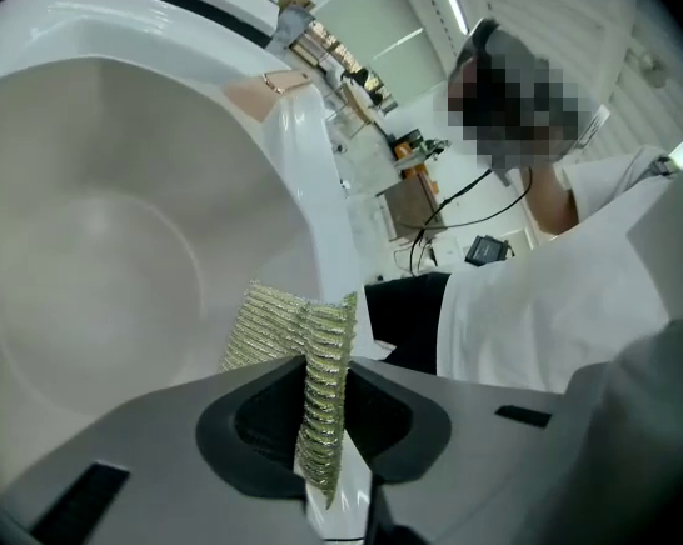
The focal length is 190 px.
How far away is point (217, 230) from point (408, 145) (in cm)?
422.9

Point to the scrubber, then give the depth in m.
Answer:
[289,331], 0.107 m

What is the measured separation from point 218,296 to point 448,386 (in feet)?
0.558

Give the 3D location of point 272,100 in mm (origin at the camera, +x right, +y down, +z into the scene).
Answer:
(-67, -176, 142)

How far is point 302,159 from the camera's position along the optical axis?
195mm

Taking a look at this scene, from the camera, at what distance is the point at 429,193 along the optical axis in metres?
2.094

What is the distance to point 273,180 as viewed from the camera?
5.60 inches

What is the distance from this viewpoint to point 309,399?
0.293 ft

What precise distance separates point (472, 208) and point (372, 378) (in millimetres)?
4238

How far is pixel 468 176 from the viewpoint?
306.9 centimetres

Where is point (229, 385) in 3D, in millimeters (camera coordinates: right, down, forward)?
(-46, 48, 64)

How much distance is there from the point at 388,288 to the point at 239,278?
377mm

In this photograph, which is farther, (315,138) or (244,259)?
(315,138)

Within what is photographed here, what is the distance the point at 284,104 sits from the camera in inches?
7.09

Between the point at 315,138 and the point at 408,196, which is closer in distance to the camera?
the point at 315,138

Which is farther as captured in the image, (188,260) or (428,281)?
(428,281)

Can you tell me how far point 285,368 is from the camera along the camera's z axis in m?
0.085

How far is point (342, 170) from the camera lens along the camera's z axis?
2067 mm
